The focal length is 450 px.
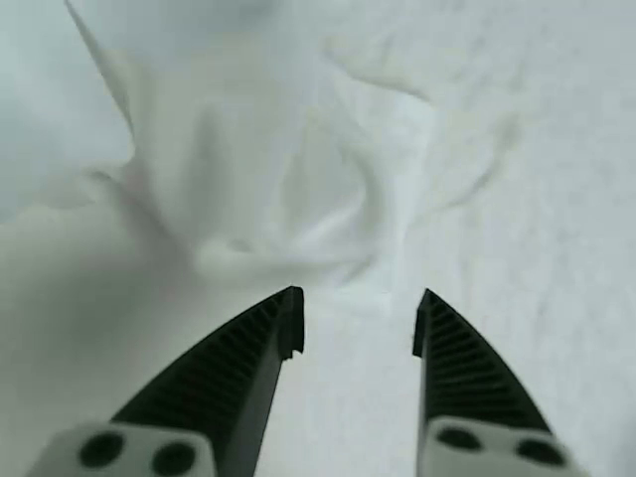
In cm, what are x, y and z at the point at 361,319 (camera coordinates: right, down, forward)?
(1.4, 3.2, 17.8)

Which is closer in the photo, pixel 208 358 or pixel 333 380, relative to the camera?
pixel 208 358

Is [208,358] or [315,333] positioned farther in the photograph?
[315,333]

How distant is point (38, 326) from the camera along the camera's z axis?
164mm

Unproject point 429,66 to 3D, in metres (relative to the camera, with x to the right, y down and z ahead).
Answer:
(0.042, -0.070, 0.182)

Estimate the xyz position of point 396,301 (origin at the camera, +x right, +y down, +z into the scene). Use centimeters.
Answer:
(2.8, 2.5, 17.9)

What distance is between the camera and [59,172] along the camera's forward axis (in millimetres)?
165

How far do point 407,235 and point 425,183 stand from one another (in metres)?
0.022

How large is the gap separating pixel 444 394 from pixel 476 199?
0.112 meters

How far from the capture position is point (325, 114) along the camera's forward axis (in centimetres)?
17.7

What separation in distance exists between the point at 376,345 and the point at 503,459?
107mm

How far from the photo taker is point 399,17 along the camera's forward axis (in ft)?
0.593

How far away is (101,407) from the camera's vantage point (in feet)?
0.546

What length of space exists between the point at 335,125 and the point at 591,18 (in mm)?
121

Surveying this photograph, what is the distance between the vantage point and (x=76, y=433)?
75mm

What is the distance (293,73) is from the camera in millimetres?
175

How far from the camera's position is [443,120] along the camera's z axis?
0.601 feet

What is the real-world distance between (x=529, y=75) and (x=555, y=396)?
5.26 inches

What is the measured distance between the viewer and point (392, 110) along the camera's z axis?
7.10 inches

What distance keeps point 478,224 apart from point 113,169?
5.66 inches

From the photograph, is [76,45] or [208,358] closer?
[208,358]
